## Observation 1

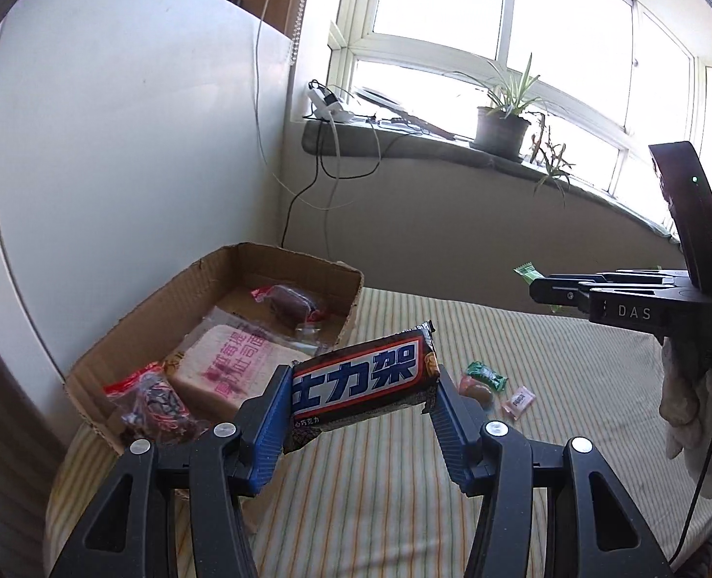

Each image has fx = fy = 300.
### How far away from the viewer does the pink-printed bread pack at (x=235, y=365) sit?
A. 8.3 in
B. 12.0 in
A

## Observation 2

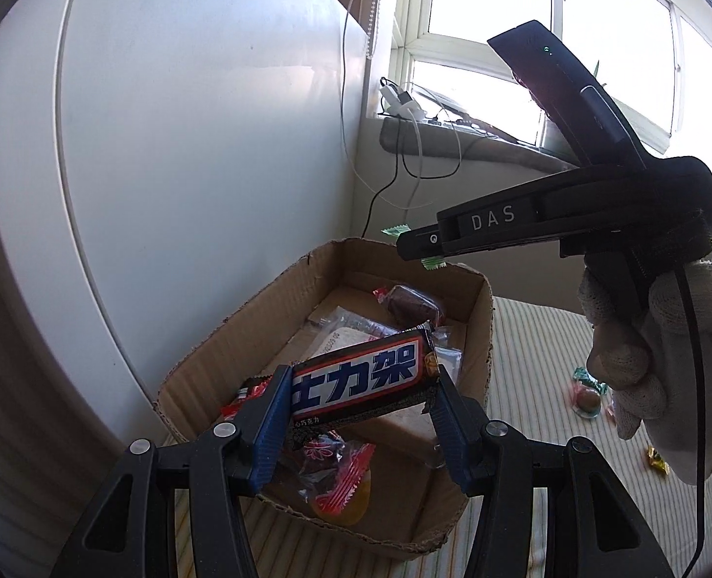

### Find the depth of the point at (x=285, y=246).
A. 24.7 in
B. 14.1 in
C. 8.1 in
B

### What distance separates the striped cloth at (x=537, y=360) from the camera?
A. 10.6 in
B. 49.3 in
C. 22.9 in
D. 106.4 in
A

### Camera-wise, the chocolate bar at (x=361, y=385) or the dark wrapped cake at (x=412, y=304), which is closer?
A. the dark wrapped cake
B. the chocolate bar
B

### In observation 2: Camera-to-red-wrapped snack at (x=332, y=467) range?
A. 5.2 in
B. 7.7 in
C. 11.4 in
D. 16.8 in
A

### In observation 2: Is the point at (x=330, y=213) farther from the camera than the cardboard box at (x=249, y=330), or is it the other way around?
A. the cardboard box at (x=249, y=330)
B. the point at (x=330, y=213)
B

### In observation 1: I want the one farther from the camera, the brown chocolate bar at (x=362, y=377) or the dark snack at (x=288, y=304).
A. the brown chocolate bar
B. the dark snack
B

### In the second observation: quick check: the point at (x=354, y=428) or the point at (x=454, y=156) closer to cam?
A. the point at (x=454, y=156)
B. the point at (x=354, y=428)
B

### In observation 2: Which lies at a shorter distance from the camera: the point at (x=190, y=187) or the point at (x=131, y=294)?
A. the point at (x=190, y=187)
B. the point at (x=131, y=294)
B

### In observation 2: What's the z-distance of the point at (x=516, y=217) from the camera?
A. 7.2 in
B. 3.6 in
B

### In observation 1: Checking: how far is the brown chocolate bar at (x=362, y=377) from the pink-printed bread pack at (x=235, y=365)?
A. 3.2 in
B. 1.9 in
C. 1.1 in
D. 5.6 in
D

